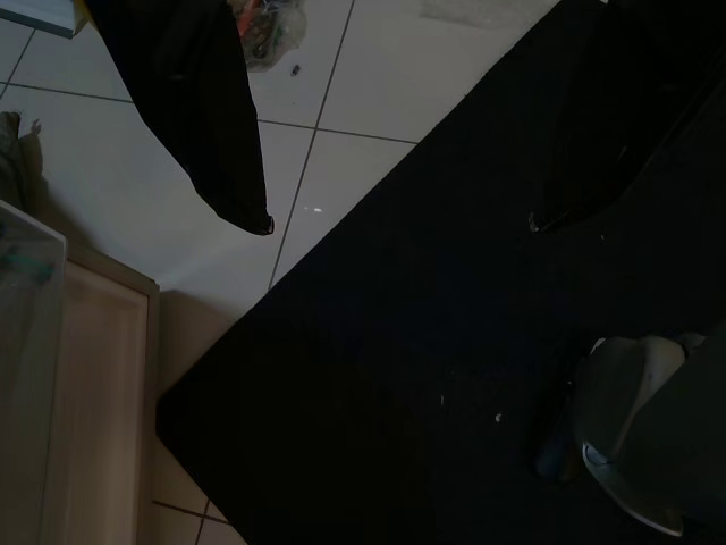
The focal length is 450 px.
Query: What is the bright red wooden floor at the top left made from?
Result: The floor there isn't red wood; it is covered in pale tiles with dark lines between them.
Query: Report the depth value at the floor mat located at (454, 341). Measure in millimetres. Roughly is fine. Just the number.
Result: 594
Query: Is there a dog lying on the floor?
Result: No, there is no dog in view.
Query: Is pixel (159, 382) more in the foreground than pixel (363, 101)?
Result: Yes.
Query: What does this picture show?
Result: A dim view from above of two dark gripper fingers over a large black surface and a pale tiled floor, with a pale open container or drawer at the left and a rounded grey object at the lower right.
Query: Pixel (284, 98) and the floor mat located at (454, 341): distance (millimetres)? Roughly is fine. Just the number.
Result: 473
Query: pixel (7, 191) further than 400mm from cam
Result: Yes.
